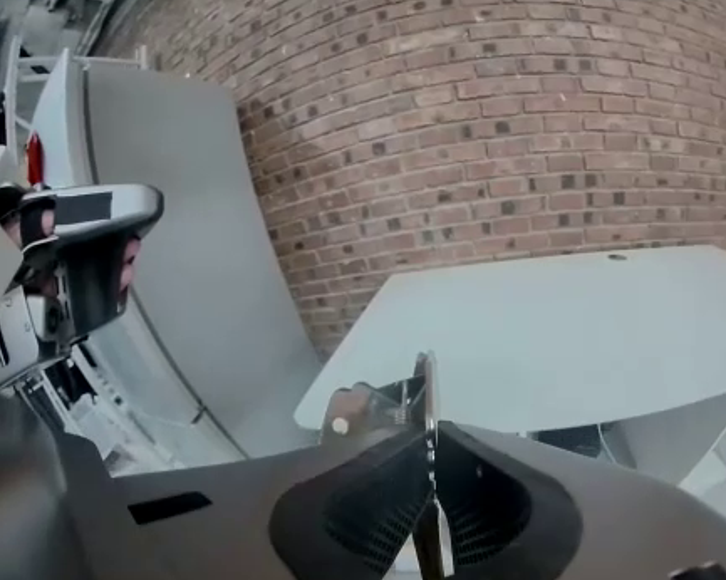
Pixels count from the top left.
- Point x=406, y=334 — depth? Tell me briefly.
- The depth of point x=406, y=334 is 49.5 cm.
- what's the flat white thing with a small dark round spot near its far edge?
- It's a white tabletop, likely a desk.
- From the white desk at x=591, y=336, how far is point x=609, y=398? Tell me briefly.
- Straight-line distance, the white desk at x=591, y=336 to point x=609, y=398: 13.8 cm.
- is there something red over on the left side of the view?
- Yes, there's a small red object near the left edge.
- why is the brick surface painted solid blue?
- It isn't blue; the bricks are reddish-brown with some darker ones mixed in.
